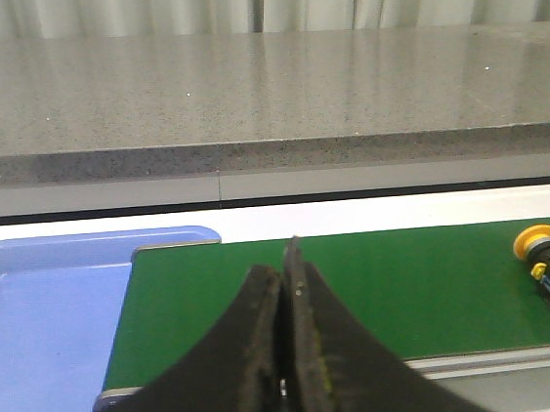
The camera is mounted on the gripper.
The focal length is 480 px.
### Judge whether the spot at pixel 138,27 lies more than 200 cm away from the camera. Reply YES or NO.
NO

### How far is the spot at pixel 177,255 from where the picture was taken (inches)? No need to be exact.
17 in

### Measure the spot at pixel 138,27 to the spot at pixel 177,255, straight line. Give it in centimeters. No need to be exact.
85 cm

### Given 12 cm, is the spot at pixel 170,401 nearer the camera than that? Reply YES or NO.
YES

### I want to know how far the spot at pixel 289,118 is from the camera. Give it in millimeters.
643 mm

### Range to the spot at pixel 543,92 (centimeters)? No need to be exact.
70 cm

